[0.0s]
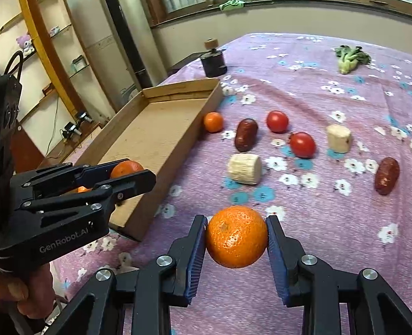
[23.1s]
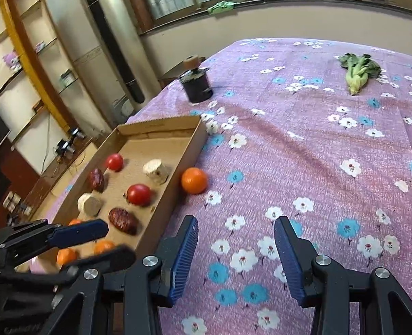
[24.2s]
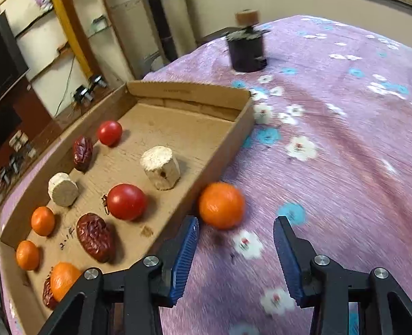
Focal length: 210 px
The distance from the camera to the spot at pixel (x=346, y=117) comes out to 168 millimeters.
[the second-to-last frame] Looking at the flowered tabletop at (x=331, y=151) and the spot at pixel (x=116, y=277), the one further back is the flowered tabletop at (x=331, y=151).
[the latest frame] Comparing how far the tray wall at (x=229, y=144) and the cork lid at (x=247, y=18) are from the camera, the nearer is the tray wall.
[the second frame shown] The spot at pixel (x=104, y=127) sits 2019 millimeters from the camera.
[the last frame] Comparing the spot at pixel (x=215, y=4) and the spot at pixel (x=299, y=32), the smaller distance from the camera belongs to the spot at pixel (x=299, y=32).
